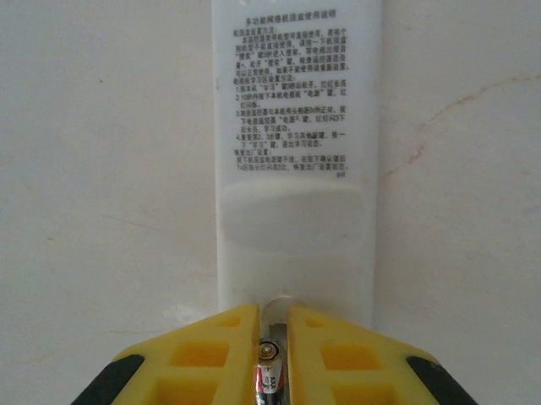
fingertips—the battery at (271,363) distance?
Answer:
Around 12 mm
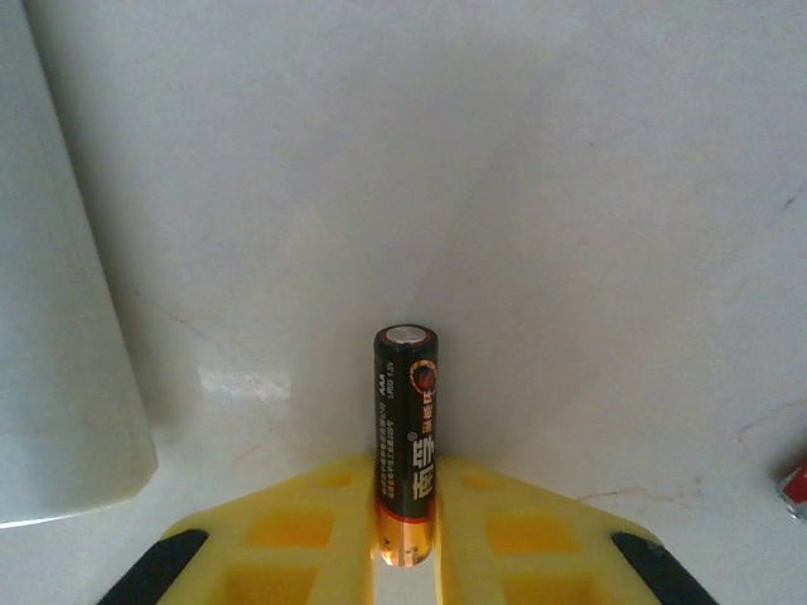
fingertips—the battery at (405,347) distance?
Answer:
Around 33 mm
